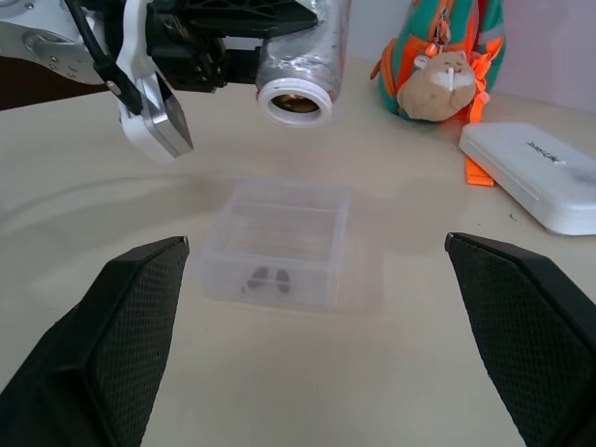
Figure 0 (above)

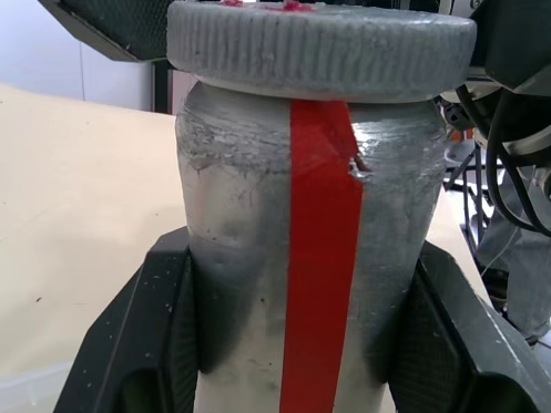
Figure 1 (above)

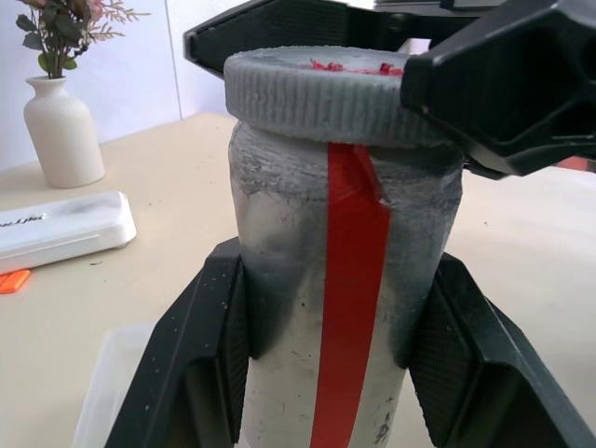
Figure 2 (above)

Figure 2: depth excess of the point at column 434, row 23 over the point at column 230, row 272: 3.4 cm
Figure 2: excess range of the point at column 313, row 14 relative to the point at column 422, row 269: 3.5 cm
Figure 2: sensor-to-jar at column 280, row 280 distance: 6.7 cm
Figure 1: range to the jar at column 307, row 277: 6.4 cm
